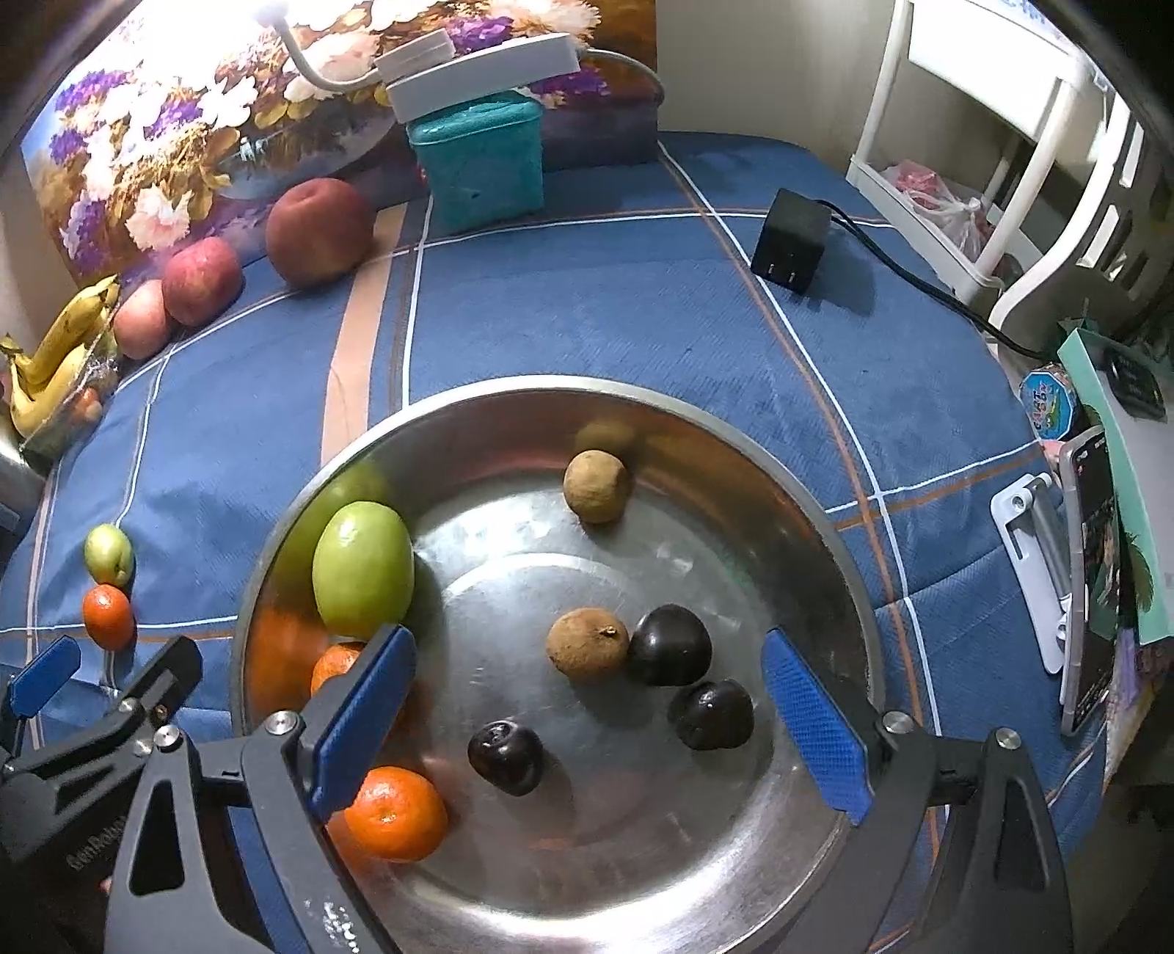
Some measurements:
Q1. Which way should a virtual pan shift the view, right or left, so that the green fruit seen at 365,574 drifts toward the centre?
A1. left

Q2. Sweeping across the image from its left edge, which of the small round brown fruit seen at 585,641 or the orange seen at 397,816 would the gripper draw level with first?
A2. the orange

Q3. With y pointing up, when moving the mouse from the orange seen at 397,816 to the small round brown fruit seen at 585,641, is the vertical offset positive or negative?
A3. positive

Q4. If I nudge the green fruit seen at 365,574 closer to the small round brown fruit seen at 585,641, which way does it travel in the photo, right or left?
A4. right

